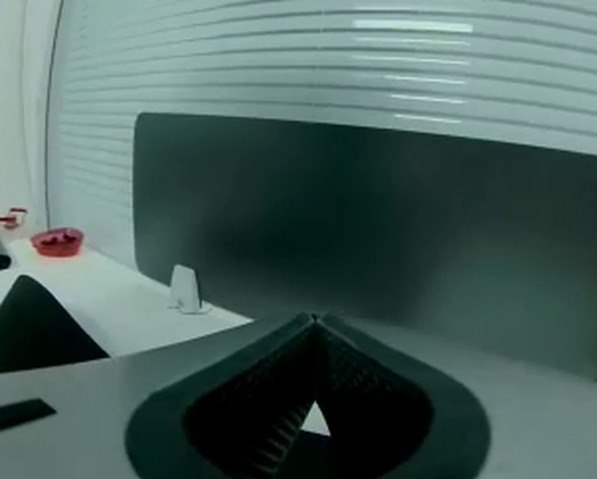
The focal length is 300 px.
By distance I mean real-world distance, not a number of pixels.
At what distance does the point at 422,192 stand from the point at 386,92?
0.11 metres

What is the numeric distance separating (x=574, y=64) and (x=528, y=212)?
153 millimetres

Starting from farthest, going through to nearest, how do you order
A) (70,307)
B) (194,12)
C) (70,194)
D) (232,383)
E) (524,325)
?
(70,194), (70,307), (194,12), (524,325), (232,383)

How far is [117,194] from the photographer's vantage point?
0.46m

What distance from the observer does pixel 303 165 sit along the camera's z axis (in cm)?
28.7

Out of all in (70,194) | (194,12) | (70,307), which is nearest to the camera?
(194,12)

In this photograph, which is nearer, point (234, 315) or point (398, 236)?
point (398, 236)

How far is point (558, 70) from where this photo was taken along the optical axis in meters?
0.19

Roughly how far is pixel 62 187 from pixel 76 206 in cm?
6.8

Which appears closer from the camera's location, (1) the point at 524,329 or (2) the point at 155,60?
(1) the point at 524,329

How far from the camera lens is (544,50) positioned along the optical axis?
0.19m

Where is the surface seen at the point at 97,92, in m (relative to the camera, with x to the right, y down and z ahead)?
(-0.355, -0.235, 0.427)

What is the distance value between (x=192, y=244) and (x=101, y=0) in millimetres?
476

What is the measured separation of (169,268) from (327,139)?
0.912ft

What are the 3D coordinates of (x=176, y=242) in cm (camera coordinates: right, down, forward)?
(-15.7, 0.8, 38.3)

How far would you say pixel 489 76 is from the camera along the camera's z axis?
218mm

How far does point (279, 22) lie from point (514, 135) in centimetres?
27.8

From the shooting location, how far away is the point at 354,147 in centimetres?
26.2

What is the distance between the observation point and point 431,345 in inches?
11.45

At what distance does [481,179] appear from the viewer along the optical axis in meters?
0.23

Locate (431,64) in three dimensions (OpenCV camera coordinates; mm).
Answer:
(128, -162, 235)

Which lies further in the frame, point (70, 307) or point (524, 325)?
point (70, 307)

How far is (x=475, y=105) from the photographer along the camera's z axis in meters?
0.23
